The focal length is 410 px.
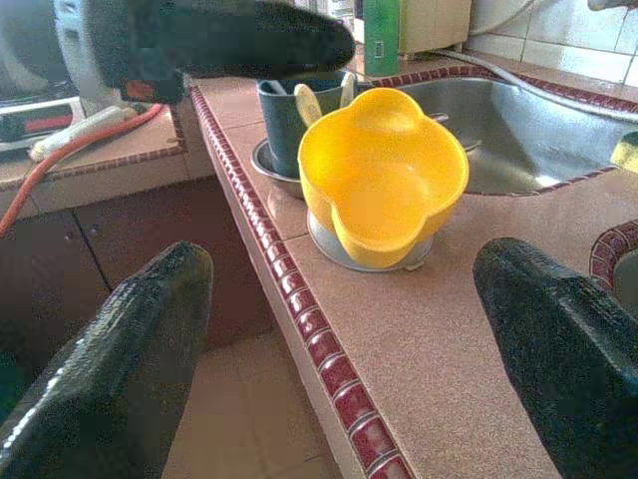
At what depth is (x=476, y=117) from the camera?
703 millimetres

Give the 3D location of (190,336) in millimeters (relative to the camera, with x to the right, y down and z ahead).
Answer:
(-26, 21, 83)

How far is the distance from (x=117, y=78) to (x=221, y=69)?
0.136ft

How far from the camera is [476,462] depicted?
0.161m

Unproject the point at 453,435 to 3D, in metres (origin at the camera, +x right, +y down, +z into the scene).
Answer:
(0.058, 0.086, 0.171)

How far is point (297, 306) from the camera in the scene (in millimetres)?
245

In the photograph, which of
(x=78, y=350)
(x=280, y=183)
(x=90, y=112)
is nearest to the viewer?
(x=78, y=350)

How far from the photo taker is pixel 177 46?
0.156m

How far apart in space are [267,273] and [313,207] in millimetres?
83

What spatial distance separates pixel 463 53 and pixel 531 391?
2.764 feet

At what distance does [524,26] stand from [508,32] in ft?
0.120

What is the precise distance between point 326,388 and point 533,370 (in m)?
0.136

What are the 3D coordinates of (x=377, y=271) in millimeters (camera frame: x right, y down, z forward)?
(39, 24, 262)

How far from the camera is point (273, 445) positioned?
3.062ft

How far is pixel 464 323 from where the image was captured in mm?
222

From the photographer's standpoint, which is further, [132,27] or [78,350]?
[132,27]

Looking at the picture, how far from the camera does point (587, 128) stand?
525 mm

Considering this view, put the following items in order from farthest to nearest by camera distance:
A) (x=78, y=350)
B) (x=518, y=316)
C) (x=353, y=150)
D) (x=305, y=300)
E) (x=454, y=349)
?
1. (x=353, y=150)
2. (x=305, y=300)
3. (x=454, y=349)
4. (x=518, y=316)
5. (x=78, y=350)

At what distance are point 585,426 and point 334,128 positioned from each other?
0.788ft

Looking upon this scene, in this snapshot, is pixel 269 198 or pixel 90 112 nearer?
pixel 269 198

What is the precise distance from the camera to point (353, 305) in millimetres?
240

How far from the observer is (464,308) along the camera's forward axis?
231 mm

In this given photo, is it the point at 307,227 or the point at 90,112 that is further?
the point at 90,112
